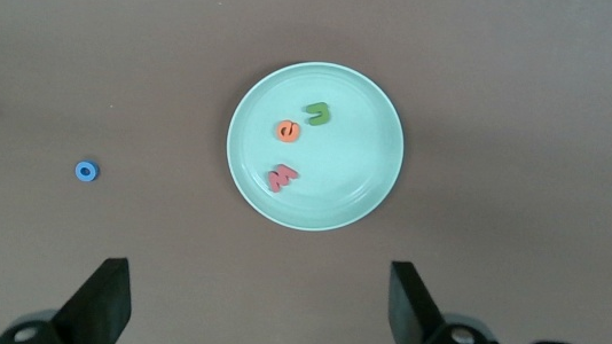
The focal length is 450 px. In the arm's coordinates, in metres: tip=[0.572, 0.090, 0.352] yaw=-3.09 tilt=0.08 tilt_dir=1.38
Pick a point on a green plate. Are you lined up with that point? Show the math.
Green plate: at (353, 177)
Where the gripper would land: (286, 101)
Error right in the image ≈ 0.079 m
Error up in the image ≈ -0.092 m
Image right, in the arm's axes = (cos(yaw), sin(yaw)) = (cos(-3.09), sin(-3.09)) = (-0.999, -0.052)
Image up, in the arm's axes = (-sin(yaw), cos(yaw)) = (0.052, -0.999)
Move = error right · image right + error up · image up = 0.079 · (-0.999, -0.052) + (-0.092) · (0.052, -0.999) = (-0.084, 0.088) m
Target = tip + move = (0.572, 0.090) + (-0.084, 0.088) = (0.488, 0.178) m
Length of the move = √((-0.084)² + 0.088²) = 0.122 m
Lined up (within 0.02 m)? 0.122 ≥ 0.02, so no
